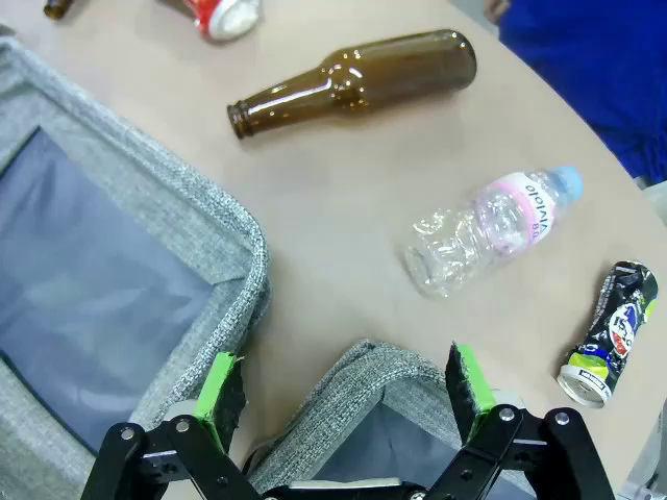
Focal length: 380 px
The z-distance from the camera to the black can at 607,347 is 253 mm.
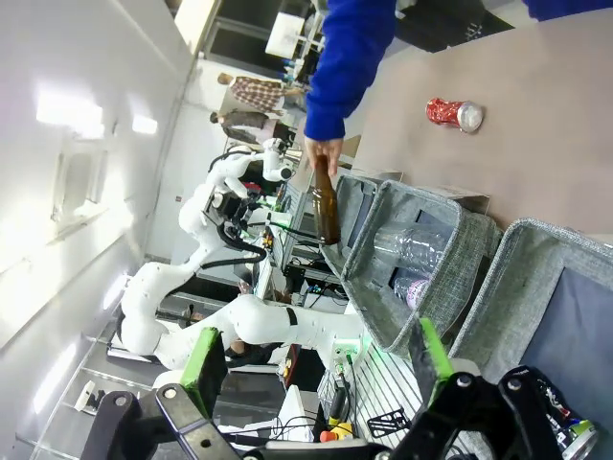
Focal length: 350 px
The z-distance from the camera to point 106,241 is 3598 mm.
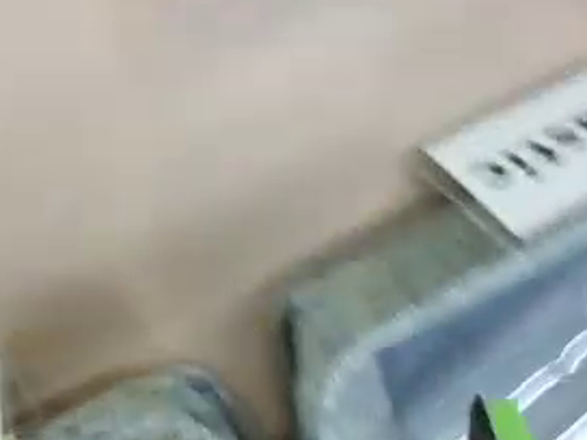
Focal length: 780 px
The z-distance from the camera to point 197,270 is 325 mm.
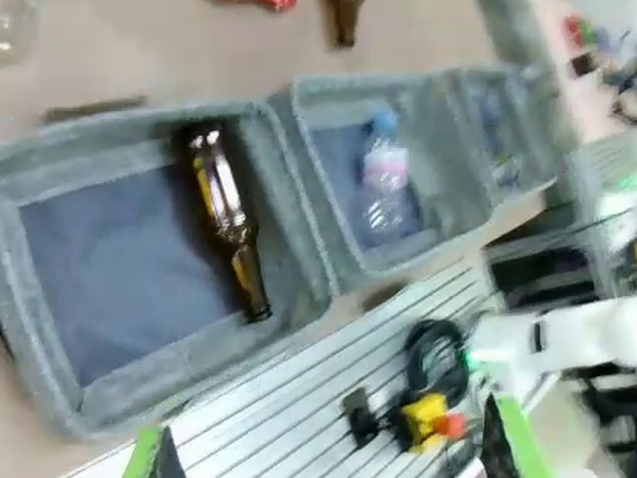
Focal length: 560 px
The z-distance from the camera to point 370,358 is 865 mm.
